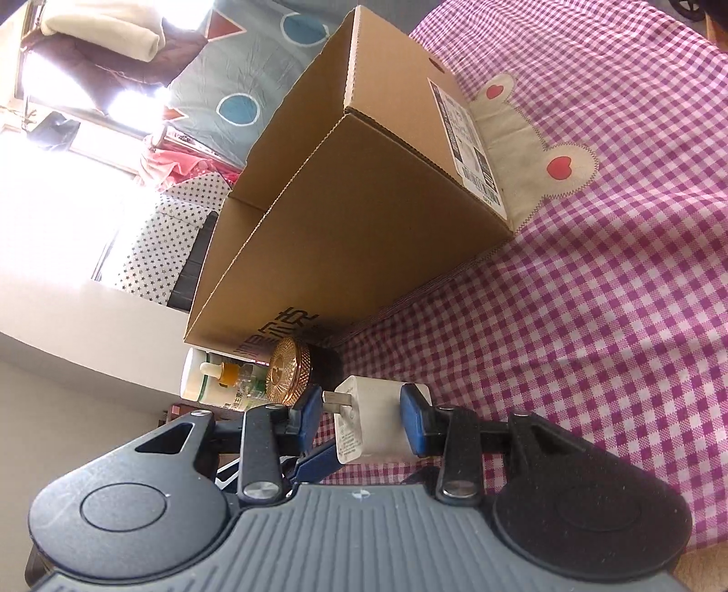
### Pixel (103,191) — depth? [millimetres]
1520 millimetres.

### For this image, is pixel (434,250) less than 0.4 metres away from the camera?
Yes.

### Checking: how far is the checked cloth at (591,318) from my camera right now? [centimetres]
11.9 centimetres.

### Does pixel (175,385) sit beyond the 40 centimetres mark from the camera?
Yes.

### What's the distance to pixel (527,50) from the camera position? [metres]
0.182 metres.

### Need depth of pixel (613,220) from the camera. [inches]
4.5 inches.

